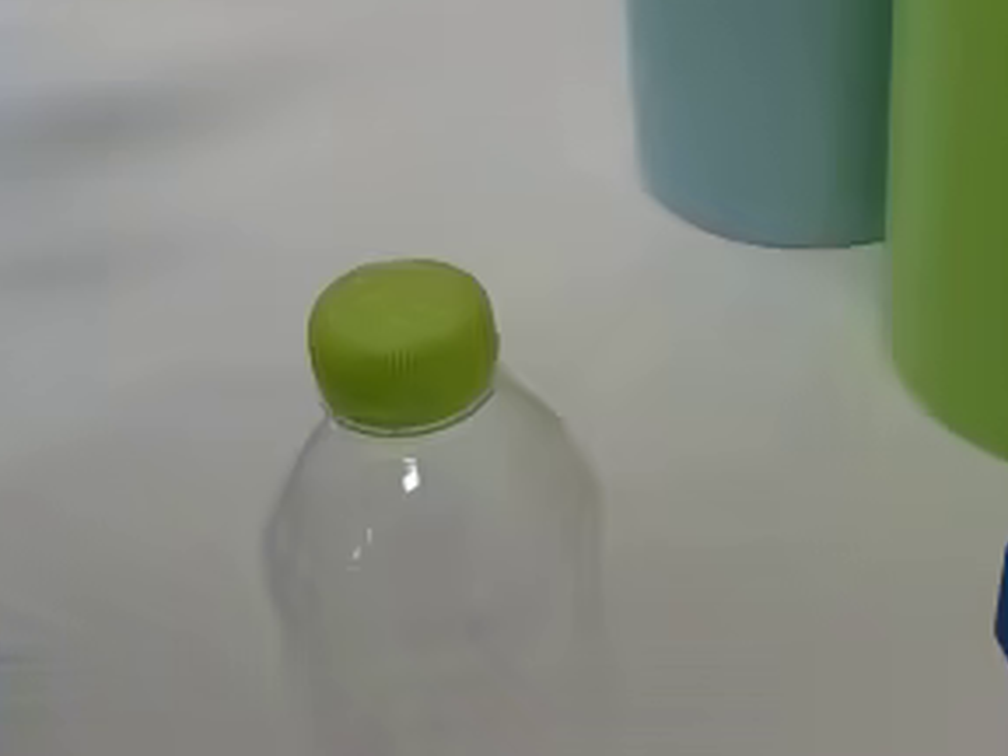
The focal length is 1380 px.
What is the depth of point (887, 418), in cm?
48.0
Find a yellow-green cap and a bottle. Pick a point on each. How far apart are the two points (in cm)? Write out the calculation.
Yellow-green cap: at (376, 344), depth: about 22.2 cm
Bottle: at (432, 579), depth: about 23.2 cm
Gap across the image: about 4.1 cm
Depth gap = 23.2 - 22.2 = 1.0 cm
Straight-line distance = sqrt(gap across the image^2 + depth gap^2) = sqrt(4.1^2 + 1.0^2) = 4.2 cm
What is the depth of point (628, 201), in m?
0.610
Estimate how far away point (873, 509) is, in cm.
44.6
